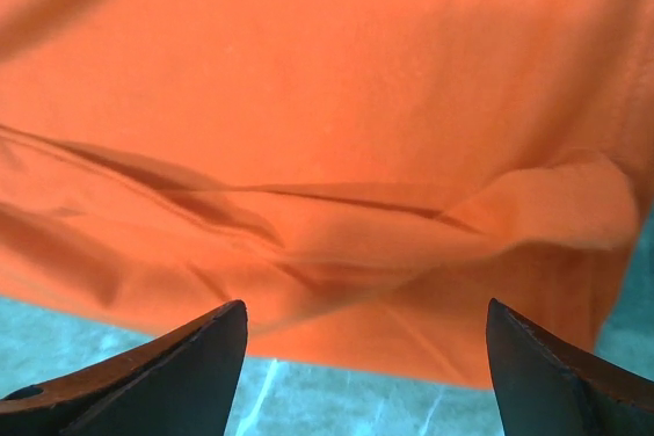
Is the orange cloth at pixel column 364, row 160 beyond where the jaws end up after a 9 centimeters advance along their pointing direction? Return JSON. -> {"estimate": false}
